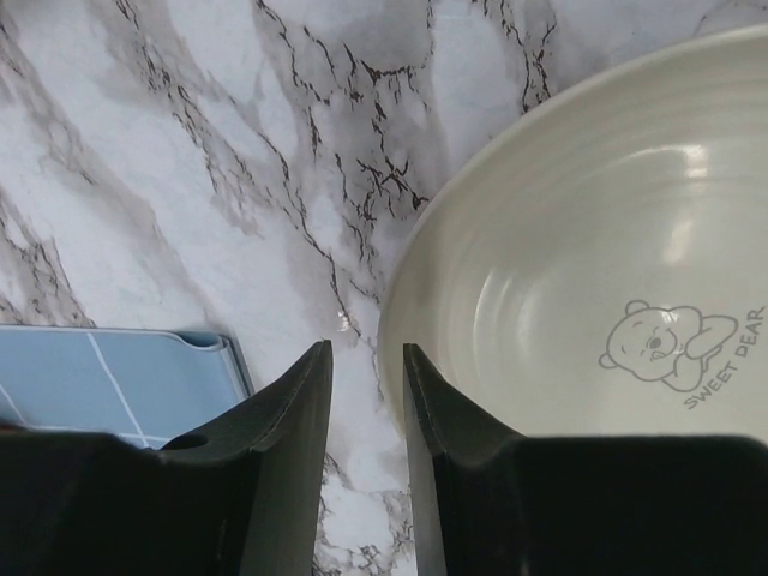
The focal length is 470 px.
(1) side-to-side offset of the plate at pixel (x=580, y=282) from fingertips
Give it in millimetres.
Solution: 72 mm to the right.
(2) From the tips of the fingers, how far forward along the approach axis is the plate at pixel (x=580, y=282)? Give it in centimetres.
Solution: Around 2.4 cm.
